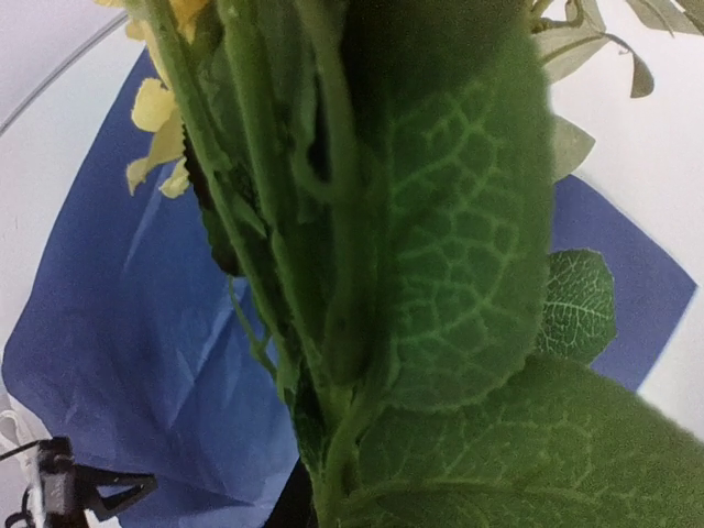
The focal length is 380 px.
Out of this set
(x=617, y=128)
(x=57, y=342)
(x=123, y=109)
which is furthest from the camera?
(x=57, y=342)

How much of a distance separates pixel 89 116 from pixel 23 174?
0.193 meters

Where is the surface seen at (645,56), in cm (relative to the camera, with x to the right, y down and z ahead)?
(21.3, -14.7, 18.1)

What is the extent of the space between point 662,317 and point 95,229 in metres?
0.503

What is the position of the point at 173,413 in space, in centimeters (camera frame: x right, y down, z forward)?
(-15.8, 13.7, 30.9)

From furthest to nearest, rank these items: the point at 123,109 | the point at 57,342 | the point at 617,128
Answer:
1. the point at 57,342
2. the point at 123,109
3. the point at 617,128

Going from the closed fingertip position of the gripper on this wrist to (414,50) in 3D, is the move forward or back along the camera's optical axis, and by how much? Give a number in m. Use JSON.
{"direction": "back", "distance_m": 0.051}

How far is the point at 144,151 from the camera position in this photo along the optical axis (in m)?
0.317

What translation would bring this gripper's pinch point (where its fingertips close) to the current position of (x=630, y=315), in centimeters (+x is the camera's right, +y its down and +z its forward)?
(18.1, -1.9, 9.9)

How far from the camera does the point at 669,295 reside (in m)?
0.183

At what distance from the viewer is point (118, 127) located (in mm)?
333

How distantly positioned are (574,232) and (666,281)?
0.075m

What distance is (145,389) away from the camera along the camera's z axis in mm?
320

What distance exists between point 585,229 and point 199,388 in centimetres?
31.7

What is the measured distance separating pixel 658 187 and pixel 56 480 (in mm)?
450

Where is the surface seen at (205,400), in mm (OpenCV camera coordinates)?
(-119, 116, 296)

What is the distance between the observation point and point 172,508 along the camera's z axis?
31.9cm

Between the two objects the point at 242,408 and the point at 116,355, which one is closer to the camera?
the point at 242,408

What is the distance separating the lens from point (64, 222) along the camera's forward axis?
0.366 m

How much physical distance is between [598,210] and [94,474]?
17.26 inches

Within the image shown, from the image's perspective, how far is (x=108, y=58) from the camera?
13.68 inches

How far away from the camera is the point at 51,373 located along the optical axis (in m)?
0.385

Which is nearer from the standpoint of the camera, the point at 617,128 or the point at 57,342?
the point at 617,128

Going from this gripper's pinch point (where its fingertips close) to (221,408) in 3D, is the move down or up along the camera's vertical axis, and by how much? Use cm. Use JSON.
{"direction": "down", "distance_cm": 6.9}

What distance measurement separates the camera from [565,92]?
0.204m

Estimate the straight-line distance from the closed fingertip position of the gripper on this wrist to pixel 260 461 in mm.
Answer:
228
